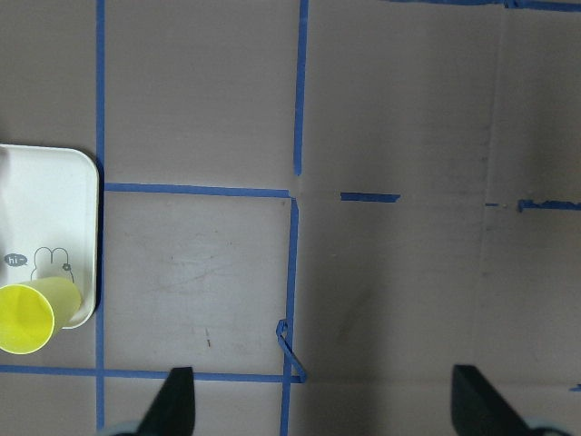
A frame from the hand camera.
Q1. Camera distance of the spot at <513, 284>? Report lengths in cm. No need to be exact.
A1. 54 cm

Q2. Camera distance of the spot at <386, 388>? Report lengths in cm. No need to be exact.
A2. 55 cm

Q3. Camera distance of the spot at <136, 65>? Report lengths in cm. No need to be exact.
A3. 50 cm

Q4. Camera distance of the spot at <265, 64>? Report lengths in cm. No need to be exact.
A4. 50 cm

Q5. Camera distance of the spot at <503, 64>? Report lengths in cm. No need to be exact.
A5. 51 cm

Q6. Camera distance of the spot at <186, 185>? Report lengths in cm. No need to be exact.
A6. 52 cm

